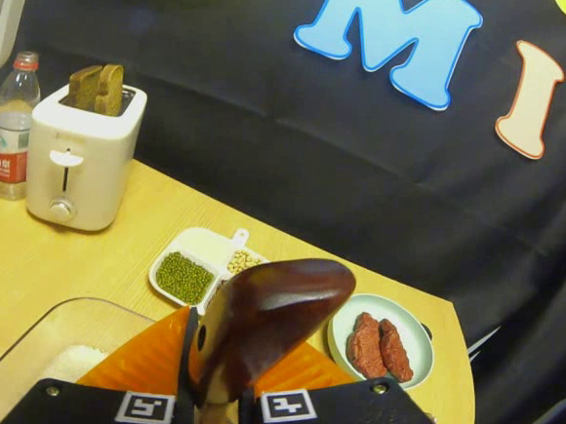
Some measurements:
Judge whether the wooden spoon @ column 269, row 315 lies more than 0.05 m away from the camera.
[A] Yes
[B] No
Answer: A
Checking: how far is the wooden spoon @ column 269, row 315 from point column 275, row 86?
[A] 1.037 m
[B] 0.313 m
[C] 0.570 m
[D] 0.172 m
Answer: C
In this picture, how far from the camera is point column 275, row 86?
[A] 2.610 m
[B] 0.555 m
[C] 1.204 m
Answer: B
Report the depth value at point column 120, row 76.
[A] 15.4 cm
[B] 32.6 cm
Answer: B
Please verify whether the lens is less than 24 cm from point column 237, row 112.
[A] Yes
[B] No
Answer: B
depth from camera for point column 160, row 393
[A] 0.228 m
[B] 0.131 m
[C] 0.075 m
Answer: C
